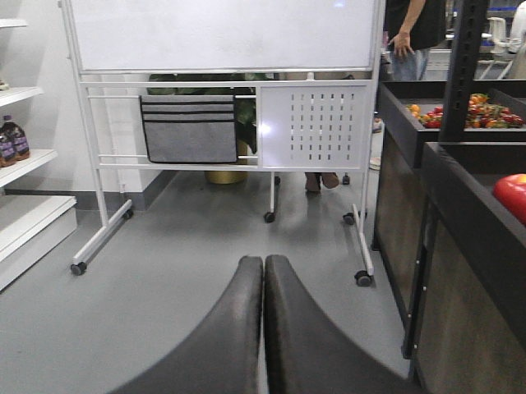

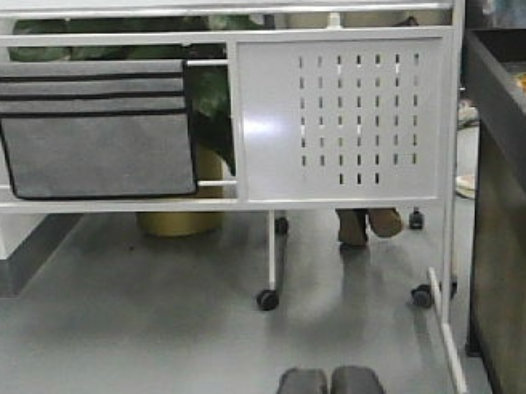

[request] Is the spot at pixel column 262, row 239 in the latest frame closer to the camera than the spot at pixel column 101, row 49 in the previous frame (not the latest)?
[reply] no
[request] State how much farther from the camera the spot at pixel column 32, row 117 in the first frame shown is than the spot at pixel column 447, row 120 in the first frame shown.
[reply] ~124 centimetres
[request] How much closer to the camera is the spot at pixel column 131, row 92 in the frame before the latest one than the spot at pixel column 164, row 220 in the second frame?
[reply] 61 centimetres
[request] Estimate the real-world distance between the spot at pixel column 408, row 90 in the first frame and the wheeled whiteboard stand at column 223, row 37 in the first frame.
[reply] ~77 centimetres
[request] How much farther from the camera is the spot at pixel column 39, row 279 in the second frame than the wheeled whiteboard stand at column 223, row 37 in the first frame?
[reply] 83 centimetres
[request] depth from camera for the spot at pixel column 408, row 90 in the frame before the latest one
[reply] ~165 centimetres
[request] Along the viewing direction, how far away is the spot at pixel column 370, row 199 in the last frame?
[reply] ~173 centimetres
